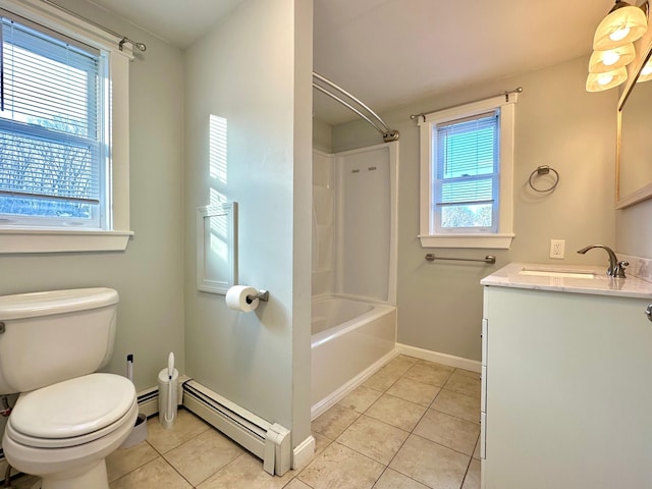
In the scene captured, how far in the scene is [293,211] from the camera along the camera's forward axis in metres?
1.32

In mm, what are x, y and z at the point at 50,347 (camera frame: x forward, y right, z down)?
(1229, -1175, 441)

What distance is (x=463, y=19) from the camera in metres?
1.61

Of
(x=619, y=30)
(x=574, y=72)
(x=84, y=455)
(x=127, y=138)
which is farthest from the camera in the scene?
(x=574, y=72)

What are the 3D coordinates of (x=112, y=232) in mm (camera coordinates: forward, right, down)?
(1555, -1151, -63)

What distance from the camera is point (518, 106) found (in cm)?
214

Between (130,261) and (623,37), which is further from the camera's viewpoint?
(130,261)

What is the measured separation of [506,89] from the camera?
2.18 m

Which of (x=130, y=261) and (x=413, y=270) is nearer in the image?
(x=130, y=261)

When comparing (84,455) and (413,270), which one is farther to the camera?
(413,270)

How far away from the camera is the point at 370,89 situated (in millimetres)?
2373

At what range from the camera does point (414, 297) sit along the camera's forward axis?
2.64 metres

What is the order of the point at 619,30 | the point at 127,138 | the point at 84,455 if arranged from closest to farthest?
1. the point at 84,455
2. the point at 619,30
3. the point at 127,138

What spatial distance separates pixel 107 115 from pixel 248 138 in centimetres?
79

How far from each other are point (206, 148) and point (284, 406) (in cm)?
150

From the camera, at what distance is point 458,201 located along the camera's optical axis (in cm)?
243

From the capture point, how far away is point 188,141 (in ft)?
6.09

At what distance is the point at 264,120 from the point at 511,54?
1745 mm

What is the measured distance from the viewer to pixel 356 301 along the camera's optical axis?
9.82 feet

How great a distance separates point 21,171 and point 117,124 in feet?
1.58

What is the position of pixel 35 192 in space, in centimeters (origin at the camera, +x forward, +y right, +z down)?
(137, -139, -25)

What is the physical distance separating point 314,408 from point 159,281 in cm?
124

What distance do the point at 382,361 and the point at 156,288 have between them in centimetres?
185
